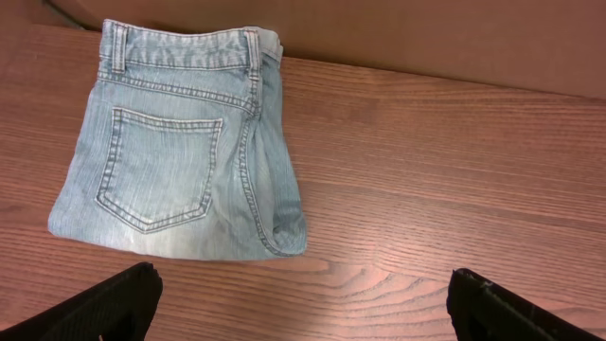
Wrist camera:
On which side, left or right, of the fingers is the denim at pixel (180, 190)?
left

Give the along-axis distance from the fingertip plane to the denim. (Unit: cm) Digits only.
21.9

